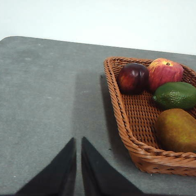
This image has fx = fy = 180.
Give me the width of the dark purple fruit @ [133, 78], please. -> 2.4 in
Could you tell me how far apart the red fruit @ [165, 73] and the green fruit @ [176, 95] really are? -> 2.2 in
